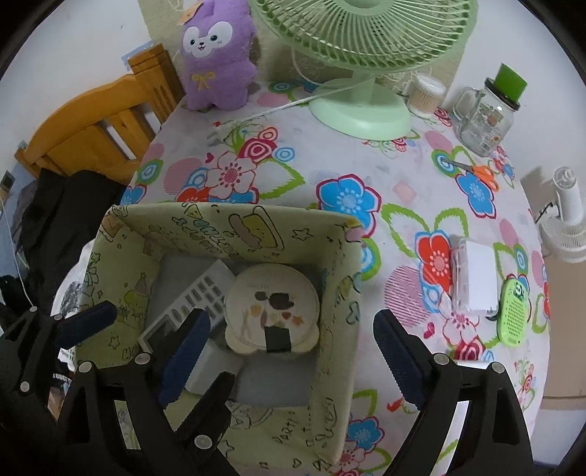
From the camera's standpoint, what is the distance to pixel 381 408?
0.17 m

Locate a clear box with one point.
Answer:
(474, 278)

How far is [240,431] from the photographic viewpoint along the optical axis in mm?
104

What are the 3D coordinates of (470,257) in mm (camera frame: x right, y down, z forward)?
(191, 7, 185)

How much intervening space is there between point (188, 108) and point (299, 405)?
1.584 feet

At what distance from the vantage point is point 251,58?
0.989 ft

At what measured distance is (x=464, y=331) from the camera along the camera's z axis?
184 millimetres

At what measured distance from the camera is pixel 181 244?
0.598ft

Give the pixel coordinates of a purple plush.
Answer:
(215, 55)

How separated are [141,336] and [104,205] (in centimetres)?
64.1

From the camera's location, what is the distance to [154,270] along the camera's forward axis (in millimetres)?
202

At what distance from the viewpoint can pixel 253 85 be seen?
0.35m

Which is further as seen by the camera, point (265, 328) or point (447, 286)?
point (447, 286)

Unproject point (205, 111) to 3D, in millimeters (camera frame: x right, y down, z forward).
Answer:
(-152, -248, 327)

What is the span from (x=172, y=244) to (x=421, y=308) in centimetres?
24.9

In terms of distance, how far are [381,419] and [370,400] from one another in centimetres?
2.8

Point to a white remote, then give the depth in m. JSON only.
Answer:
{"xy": [199, 293], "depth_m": 0.185}

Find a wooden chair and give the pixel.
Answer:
[91,125]

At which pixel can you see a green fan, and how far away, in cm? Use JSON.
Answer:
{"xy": [359, 110], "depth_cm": 27.9}

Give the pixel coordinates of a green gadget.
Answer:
(514,311)

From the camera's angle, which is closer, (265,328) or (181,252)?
(265,328)

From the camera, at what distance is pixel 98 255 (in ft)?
0.43
